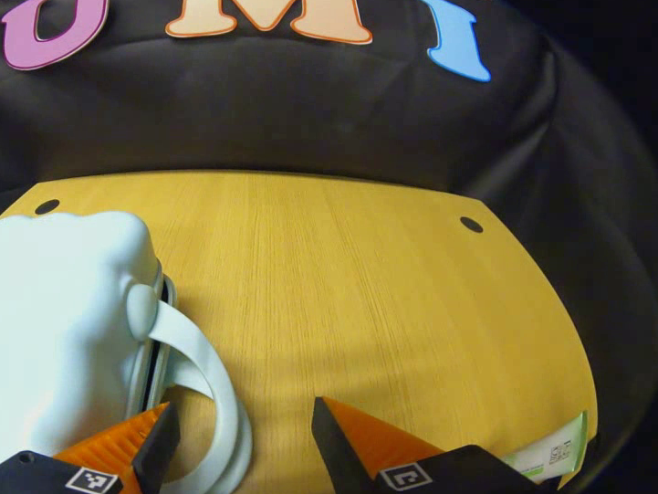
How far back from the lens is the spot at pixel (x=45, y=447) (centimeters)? 4.5 cm
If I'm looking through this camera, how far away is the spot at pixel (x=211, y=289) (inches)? 11.0 in
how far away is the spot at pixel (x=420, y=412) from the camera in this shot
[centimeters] 22.0 cm
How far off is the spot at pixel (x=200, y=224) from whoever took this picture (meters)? 0.366 m
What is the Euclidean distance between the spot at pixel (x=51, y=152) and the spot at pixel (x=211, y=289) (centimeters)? 53.2 cm
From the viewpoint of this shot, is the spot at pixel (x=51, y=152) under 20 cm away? no
